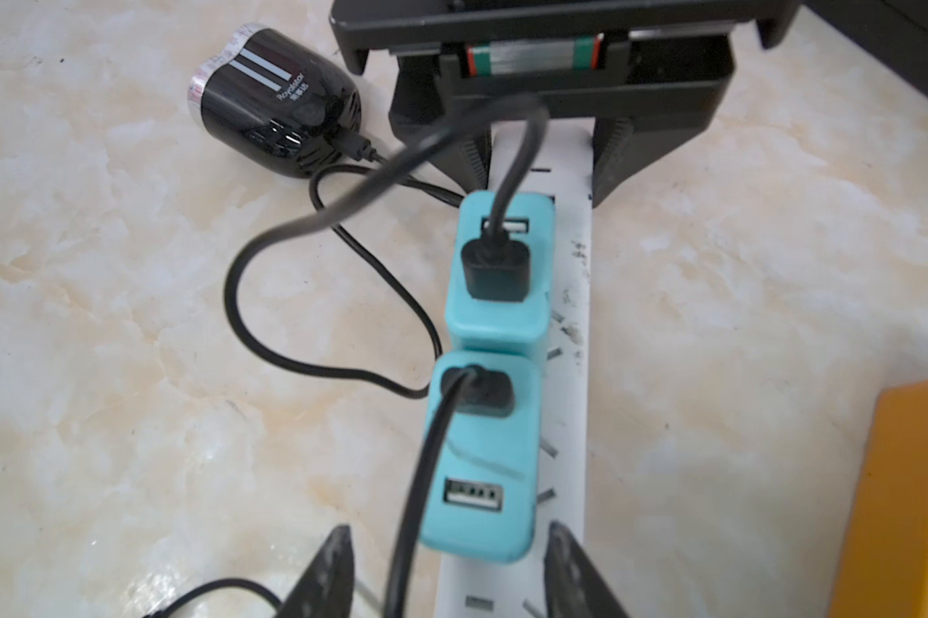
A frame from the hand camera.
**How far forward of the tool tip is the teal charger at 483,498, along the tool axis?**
1.0 centimeters

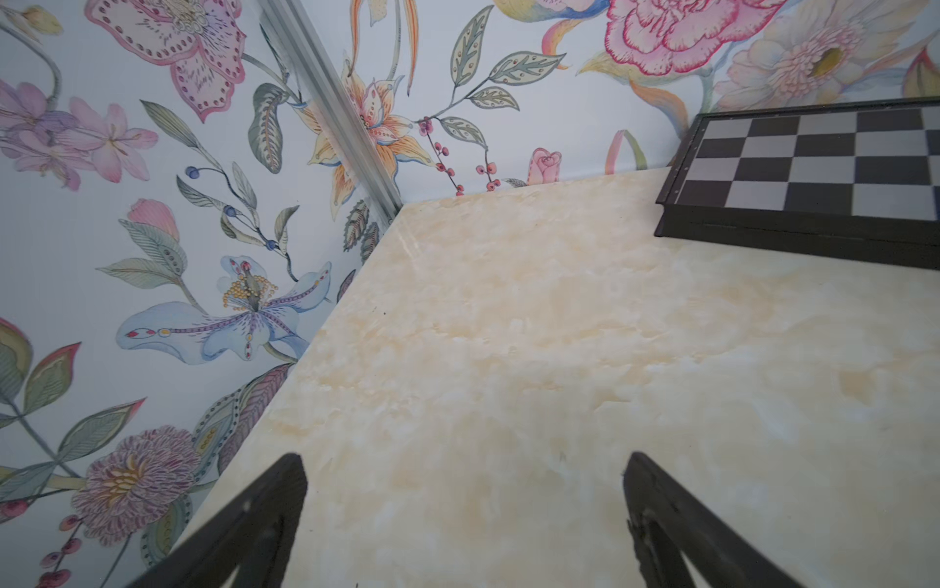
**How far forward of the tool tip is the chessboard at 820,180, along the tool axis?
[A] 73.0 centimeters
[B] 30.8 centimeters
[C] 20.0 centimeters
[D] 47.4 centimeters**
C

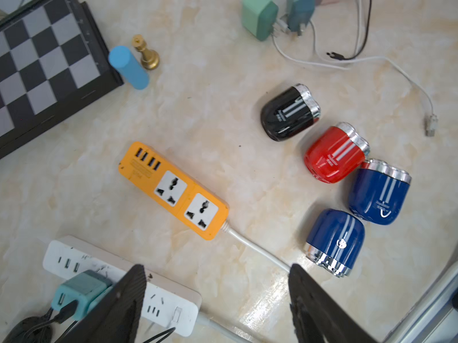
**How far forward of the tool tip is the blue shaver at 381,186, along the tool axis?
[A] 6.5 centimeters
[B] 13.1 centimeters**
B

